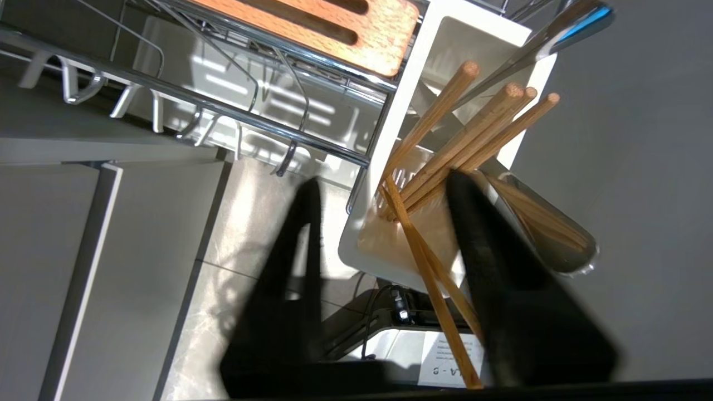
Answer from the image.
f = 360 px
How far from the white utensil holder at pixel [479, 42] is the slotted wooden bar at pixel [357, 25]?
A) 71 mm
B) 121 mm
A
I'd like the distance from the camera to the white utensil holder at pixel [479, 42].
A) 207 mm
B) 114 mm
A
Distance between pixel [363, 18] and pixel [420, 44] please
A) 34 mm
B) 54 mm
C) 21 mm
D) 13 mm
A
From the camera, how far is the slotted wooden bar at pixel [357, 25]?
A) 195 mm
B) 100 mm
A
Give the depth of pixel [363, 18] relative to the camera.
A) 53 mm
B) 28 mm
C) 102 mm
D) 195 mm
D
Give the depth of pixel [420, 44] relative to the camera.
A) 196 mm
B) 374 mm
A
